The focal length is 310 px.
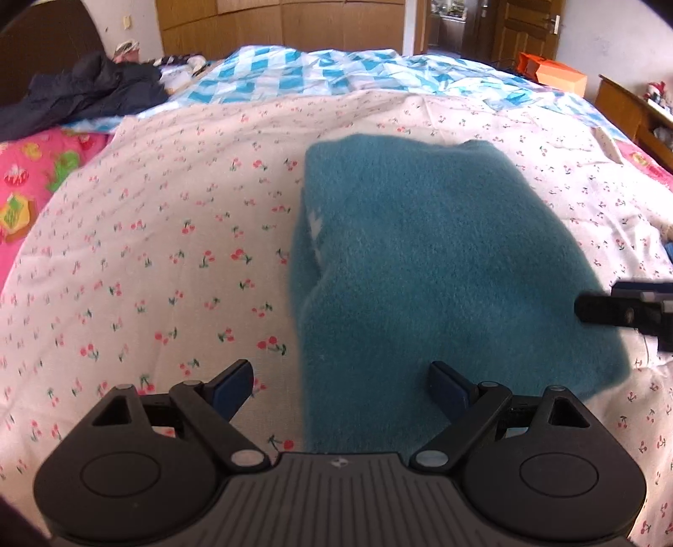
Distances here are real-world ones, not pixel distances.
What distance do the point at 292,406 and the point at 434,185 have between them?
17.6cm

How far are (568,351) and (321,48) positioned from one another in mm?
2195

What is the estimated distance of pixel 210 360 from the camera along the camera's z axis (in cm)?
18.5

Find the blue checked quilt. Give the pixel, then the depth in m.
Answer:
(295, 76), 0.608 m

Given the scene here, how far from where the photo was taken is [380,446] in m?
0.125

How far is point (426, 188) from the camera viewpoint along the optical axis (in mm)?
208

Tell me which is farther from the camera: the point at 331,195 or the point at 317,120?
the point at 317,120

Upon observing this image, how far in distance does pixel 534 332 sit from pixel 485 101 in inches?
24.95

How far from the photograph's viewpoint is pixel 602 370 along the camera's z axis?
13.0 cm

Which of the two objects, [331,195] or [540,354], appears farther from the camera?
[331,195]

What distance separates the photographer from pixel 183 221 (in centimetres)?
26.0

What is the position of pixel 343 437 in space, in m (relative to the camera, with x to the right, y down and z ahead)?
(0.002, 0.062, 0.124)

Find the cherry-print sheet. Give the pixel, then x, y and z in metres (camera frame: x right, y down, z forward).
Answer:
[147,261], at (-0.162, -0.026, 0.229)

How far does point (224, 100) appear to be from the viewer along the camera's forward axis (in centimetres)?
51.3

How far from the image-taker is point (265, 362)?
7.39 inches

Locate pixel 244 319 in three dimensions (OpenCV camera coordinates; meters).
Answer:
(-0.065, 0.018, 0.207)

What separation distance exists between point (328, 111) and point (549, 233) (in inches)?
16.31

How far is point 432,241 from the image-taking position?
0.178m

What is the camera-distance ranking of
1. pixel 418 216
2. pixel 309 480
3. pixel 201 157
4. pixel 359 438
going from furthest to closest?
1. pixel 201 157
2. pixel 418 216
3. pixel 359 438
4. pixel 309 480
